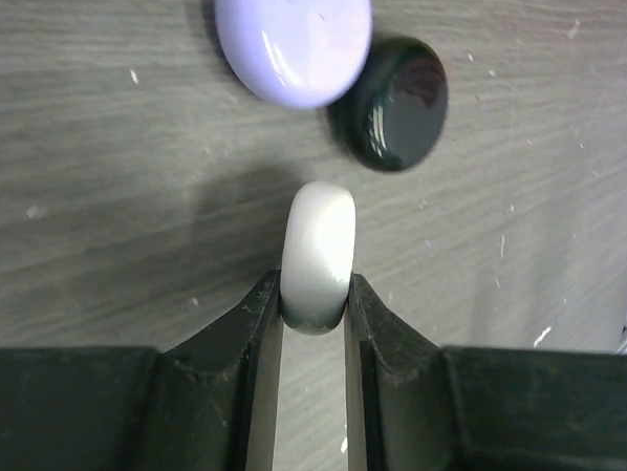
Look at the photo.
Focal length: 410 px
Of pixel (x=76, y=186) and pixel (x=470, y=276), the more distant from the viewpoint is pixel (x=470, y=276).
Of pixel (x=618, y=1) and pixel (x=349, y=52), the more distant from the viewpoint is pixel (x=618, y=1).
Pixel (x=306, y=219) has a depth from the camera of 114 millimetres.
